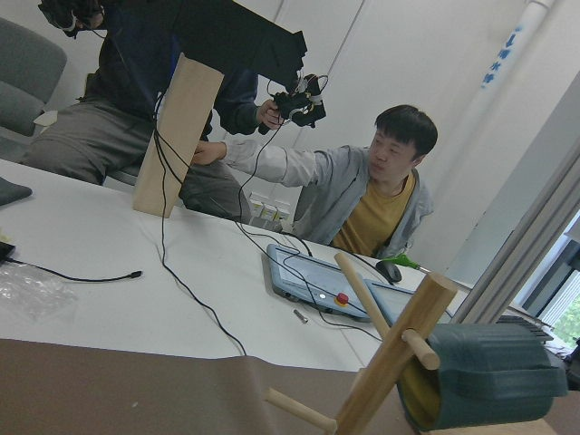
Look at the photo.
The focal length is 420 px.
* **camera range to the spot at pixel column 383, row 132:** 1314 mm
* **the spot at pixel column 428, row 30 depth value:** 2515 mm
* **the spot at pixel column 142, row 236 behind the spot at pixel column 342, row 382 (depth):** 336 mm
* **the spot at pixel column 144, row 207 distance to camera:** 1075 mm
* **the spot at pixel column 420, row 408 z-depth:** 349 mm
